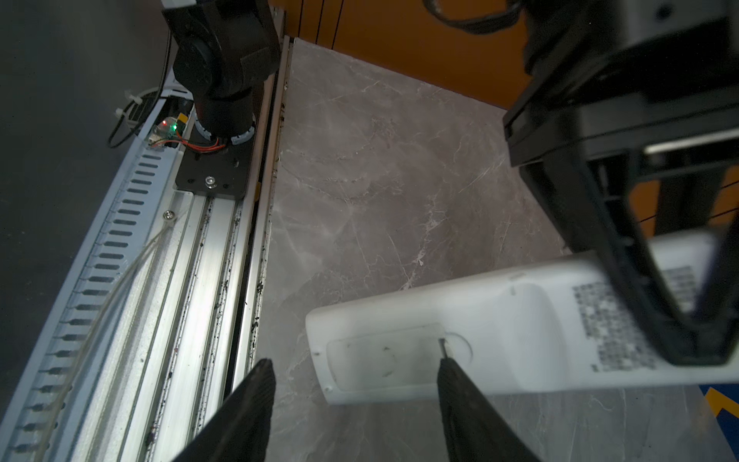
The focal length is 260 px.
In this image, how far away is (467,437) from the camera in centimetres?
7.3

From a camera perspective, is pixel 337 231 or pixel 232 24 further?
pixel 337 231

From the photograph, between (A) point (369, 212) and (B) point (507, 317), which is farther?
(A) point (369, 212)

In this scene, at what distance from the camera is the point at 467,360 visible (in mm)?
111

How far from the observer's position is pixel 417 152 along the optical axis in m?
0.451

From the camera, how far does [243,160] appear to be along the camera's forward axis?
32.0 centimetres

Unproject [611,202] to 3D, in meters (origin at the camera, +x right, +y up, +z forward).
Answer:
(0.076, 0.006, 0.079)

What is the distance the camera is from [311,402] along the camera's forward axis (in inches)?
9.40

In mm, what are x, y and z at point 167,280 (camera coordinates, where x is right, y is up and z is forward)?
(-182, -51, 245)

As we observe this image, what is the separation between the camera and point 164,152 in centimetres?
29.6

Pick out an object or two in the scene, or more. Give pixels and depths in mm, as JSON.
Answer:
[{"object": "flat battery lid", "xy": [380, 360], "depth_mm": 122}]

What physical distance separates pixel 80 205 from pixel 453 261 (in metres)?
0.423

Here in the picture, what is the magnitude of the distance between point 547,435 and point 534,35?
0.393 m

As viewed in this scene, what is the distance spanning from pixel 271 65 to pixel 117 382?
0.960 feet

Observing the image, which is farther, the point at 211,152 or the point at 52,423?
the point at 211,152

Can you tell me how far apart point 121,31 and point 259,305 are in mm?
398

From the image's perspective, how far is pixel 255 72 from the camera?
0.251 metres

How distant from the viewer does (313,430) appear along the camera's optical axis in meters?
0.230
